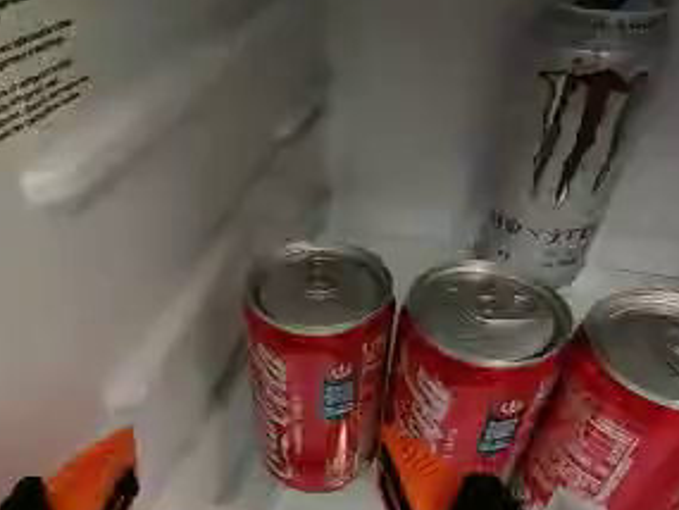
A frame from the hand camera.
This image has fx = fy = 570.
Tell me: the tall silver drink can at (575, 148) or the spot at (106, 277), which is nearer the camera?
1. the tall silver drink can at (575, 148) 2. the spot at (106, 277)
2

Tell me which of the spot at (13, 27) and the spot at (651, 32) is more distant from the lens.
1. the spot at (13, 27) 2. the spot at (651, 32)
2

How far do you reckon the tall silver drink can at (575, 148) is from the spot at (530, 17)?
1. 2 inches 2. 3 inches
2

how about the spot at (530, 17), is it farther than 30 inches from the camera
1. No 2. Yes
1

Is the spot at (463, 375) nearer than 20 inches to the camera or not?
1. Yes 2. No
1

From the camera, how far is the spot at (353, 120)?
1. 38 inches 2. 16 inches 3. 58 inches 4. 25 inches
2

